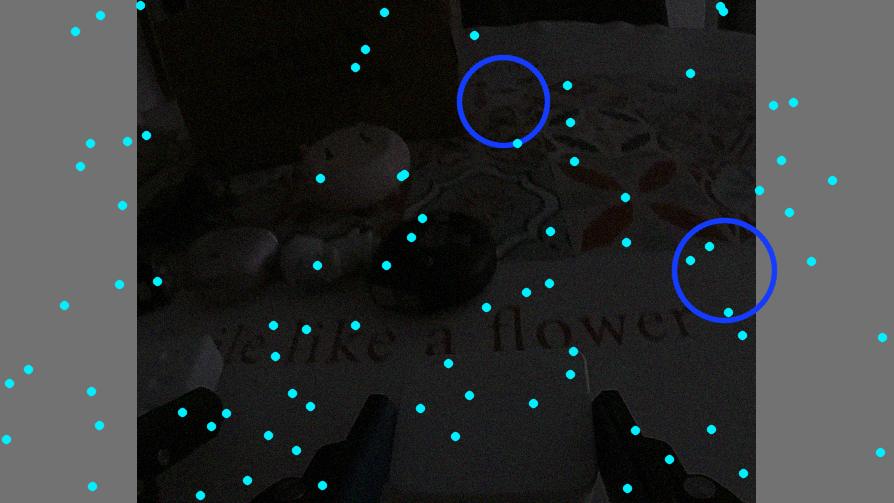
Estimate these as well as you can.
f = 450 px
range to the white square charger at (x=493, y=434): 102 millimeters.
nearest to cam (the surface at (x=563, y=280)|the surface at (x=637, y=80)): The surface at (x=563, y=280).
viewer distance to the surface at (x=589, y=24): 621 millimeters.
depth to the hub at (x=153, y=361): 147 millimeters.
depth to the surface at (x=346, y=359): 182 millimeters.
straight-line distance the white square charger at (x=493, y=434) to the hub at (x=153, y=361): 137 millimeters.
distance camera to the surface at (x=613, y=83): 394 millimeters.
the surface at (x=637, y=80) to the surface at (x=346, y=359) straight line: 388 millimeters.
